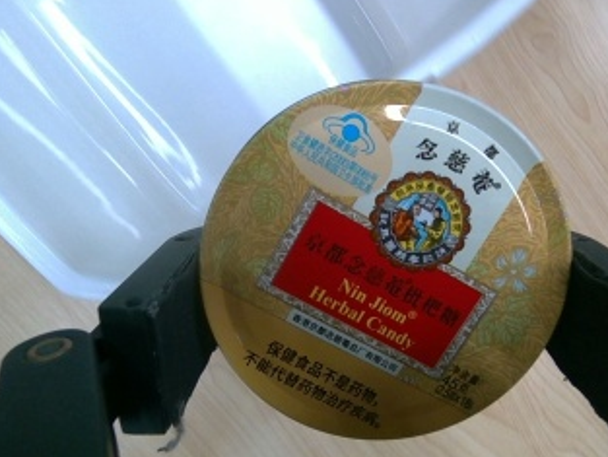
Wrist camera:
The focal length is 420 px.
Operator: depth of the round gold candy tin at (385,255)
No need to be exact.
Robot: Approximately 7 cm
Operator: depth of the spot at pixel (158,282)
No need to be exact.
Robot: Approximately 7 cm
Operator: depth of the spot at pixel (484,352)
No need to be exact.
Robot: Approximately 8 cm
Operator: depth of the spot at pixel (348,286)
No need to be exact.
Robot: Approximately 8 cm
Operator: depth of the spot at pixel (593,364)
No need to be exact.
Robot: Approximately 7 cm
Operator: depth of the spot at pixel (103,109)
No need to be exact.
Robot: Approximately 24 cm
